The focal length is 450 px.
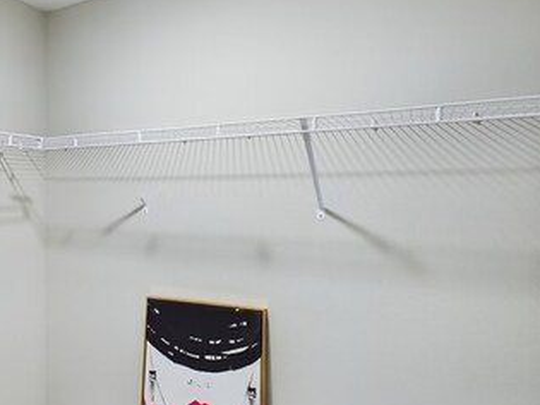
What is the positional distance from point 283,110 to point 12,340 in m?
1.68

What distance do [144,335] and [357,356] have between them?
0.91 m

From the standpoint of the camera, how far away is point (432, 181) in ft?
5.52

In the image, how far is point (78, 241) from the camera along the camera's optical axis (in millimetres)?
2162

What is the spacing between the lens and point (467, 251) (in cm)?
167

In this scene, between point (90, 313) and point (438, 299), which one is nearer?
point (438, 299)

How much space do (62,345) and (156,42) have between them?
1604mm

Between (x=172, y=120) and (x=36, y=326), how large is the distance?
1.29m

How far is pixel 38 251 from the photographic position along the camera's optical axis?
218cm

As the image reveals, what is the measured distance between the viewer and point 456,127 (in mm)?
1661

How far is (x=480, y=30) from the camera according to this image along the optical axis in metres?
1.64

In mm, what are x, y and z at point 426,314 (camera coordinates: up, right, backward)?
(-370, 487, -1708)

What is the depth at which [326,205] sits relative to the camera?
1.79m

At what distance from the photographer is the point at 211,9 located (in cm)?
191

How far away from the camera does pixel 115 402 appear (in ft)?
6.92

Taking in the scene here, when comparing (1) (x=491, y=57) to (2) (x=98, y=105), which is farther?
(2) (x=98, y=105)

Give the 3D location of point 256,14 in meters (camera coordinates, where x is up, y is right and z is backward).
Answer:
(0.77, -0.07, -1.86)

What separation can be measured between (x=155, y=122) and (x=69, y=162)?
0.55 metres

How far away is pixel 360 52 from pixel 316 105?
24 centimetres

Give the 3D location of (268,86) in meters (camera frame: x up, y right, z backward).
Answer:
(0.47, -0.03, -1.86)
